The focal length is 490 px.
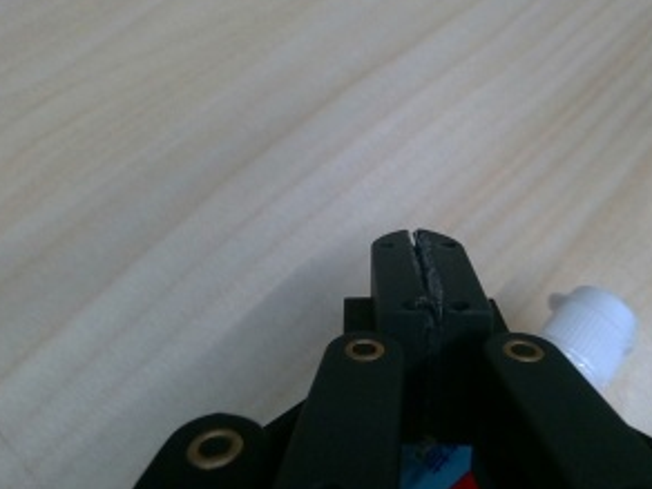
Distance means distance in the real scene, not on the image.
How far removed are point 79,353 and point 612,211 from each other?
0.147m

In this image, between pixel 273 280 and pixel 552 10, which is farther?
pixel 552 10

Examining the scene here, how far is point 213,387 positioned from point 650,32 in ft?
0.598

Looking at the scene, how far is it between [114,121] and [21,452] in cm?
8.5

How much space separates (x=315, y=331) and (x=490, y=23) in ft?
0.388

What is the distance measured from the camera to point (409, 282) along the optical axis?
84 millimetres

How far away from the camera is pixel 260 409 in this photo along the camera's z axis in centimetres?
11.5

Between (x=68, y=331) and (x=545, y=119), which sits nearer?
(x=68, y=331)

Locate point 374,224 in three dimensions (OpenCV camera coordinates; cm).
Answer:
(1.3, -0.5, 13.2)

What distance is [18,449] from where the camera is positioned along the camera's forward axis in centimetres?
11.2

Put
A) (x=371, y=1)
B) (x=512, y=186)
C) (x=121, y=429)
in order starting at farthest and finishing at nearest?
(x=371, y=1), (x=512, y=186), (x=121, y=429)

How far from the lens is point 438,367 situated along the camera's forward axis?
0.255ft

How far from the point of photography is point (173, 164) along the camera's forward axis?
5.39 inches

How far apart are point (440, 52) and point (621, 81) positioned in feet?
0.201

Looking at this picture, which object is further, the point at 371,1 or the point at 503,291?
the point at 371,1

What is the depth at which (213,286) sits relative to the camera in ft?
0.410

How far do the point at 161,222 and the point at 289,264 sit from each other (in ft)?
0.115

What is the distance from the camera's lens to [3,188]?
0.133 m

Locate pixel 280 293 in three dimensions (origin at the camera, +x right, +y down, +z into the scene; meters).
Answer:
(-0.011, 0.012, 0.125)

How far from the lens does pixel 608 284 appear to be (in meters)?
0.127

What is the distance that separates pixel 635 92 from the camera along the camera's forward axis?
150mm

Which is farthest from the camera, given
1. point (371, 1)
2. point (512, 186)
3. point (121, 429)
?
point (371, 1)

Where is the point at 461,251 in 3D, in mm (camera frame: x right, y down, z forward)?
(26, 1, 92)
